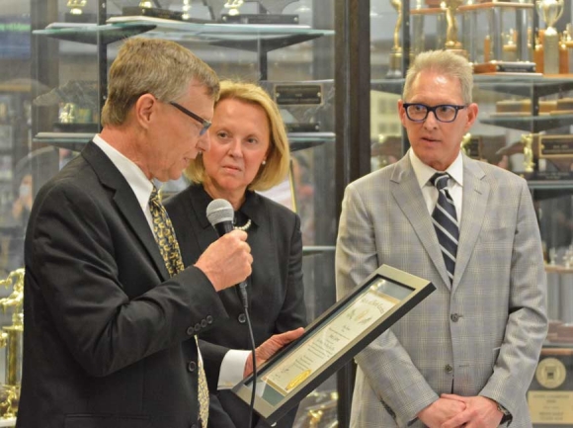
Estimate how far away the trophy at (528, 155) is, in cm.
656.0
